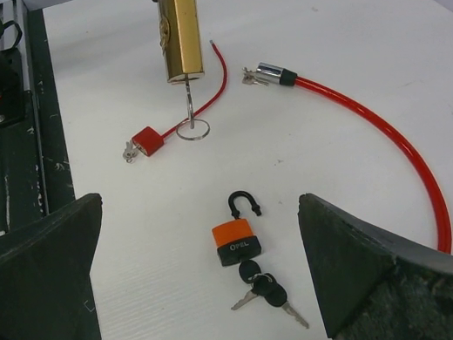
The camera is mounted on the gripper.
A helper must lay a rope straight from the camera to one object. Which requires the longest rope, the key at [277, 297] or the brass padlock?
The key
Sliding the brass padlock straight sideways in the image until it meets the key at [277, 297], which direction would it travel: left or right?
Right
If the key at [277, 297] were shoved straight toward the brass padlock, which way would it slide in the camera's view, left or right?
Left
